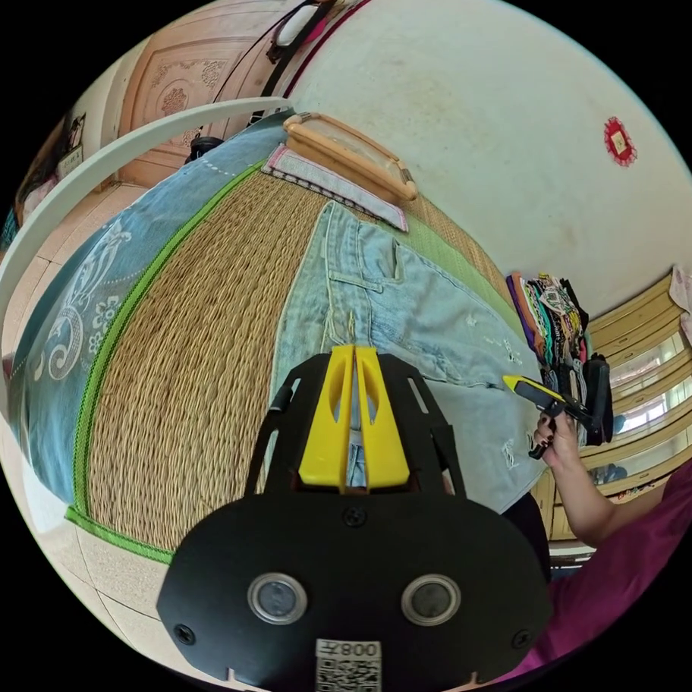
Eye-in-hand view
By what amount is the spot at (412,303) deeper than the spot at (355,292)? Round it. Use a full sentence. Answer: Depth-wise, the spot at (412,303) exceeds the spot at (355,292) by 0.08 m.
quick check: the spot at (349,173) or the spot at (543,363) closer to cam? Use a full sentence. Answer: Between the spot at (349,173) and the spot at (543,363), the one that comes first in depth is the spot at (349,173).
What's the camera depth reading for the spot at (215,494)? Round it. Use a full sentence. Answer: Judging by eye, the spot at (215,494) is 0.16 m from the camera.
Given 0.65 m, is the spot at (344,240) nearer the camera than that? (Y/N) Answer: Y
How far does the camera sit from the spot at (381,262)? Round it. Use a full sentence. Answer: The camera sees the spot at (381,262) at a depth of 0.41 m.
